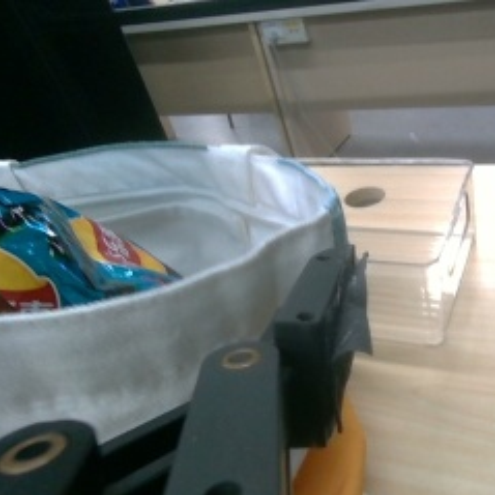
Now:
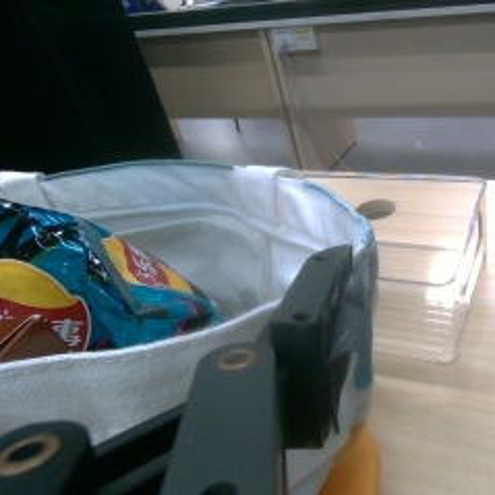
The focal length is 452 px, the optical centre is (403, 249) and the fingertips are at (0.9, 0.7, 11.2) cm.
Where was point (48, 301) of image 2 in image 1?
[16, 283]
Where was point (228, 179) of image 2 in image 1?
[203, 159]
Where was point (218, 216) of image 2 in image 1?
[196, 200]
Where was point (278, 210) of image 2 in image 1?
[253, 189]
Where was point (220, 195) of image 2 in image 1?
[197, 177]
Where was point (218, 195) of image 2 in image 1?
[194, 178]
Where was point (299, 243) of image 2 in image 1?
[275, 222]
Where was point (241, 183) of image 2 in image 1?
[216, 163]
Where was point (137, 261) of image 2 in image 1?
[108, 242]
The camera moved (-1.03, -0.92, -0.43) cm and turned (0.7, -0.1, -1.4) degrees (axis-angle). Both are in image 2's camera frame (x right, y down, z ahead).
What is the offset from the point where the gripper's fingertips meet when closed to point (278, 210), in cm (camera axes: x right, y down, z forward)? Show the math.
In image 1: (253, 189)
Lens distortion: small
Corrected for the turn = (253, 189) rotated by (-0.7, 0.1, 1.4) degrees = (256, 191)
Parallax in x = 256 − 278 = -22 px
Pixels from centre = 256 − 403 = -147 px
Depth = (focal length × move right − pixels from centre × move ahead) / parallax = (452 × (-1.03) − (-147) × (-0.43)) / (-22) = (-465.56 − 63.21) / (-22) = -528.77 / (-22) = 24.0 cm
Right of the camera = (x − centre x) × depth / focal length = (278 − 403) × 24.0 / 452 = -6.6 cm
Down from the camera = (y − centre y) × depth / focal length = (210 − 249) × 24.0 / 452 = -2.1 cm
Offset = (right, down, depth) − fingertips = (-6.6, -2.1, 24.0) − (0.9, 0.7, 11.2) = (-7.5, -2.8, 12.8) cm
Is that point where the fingertips would close? no
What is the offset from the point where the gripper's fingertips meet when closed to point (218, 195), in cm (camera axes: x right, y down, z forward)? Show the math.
In image 1: (194, 178)
Lens distortion: small
Corrected for the turn = (194, 178) rotated by (-0.7, 0.1, 1.4) degrees = (197, 179)
Parallax in x = 197 − 218 = -21 px
Pixels from centre = 197 − 403 = -206 px
Depth = (focal length × move right − pixels from centre × move ahead) / parallax = (452 × (-1.03) − (-206) × (-0.43)) / (-21) = (-465.56 − 88.58) / (-21) = -554.14 / (-21) = 26.4 cm
Right of the camera = (x − centre x) × depth / focal length = (218 − 403) × 26.4 / 452 = -10.8 cm
Down from the camera = (y − centre y) × depth / focal length = (195 − 249) × 26.4 / 452 = -3.2 cm
Offset = (right, down, depth) − fingertips = (-10.8, -3.2, 26.4) − (0.9, 0.7, 11.2) = (-11.7, -3.9, 15.2) cm
Is that point where the fingertips would close? no
